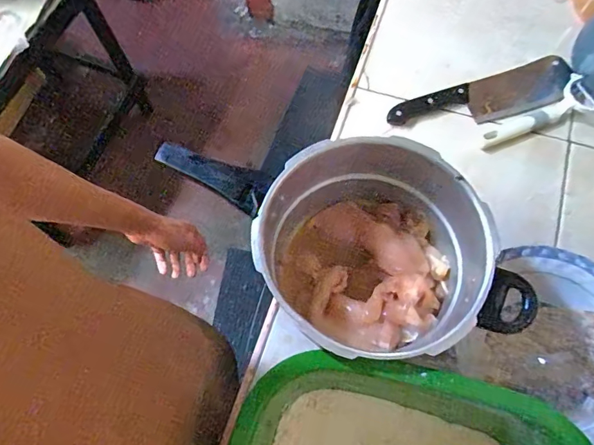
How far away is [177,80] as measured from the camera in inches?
79.28

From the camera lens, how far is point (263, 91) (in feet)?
6.219

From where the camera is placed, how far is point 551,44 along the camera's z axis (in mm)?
615

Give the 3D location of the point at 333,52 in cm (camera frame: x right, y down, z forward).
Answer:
(14.1, -66.0, 167.9)

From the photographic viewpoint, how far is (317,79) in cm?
176.3

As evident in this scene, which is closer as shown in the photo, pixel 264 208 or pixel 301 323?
pixel 301 323

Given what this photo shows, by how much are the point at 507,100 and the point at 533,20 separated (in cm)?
14.7

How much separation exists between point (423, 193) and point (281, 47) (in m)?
1.455

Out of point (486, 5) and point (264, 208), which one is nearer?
point (264, 208)

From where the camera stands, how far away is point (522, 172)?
0.556 metres

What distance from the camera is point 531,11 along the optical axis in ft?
2.094

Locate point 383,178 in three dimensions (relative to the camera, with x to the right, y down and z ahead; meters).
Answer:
(0.097, -0.050, 0.487)

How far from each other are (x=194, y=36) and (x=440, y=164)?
1.808 meters

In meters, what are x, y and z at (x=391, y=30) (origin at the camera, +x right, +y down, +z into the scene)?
(0.154, -0.314, 0.708)

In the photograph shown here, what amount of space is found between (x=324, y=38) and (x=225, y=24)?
47.0cm

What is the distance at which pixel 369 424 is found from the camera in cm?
43.9

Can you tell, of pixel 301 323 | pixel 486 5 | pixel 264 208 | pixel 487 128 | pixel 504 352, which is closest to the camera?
pixel 301 323

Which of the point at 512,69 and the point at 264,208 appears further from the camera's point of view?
the point at 512,69

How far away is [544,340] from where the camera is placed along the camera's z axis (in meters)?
0.475

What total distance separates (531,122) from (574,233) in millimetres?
157

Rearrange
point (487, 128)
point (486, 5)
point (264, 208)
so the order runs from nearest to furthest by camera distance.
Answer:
1. point (264, 208)
2. point (487, 128)
3. point (486, 5)

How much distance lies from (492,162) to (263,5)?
1420 millimetres

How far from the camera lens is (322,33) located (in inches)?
65.38
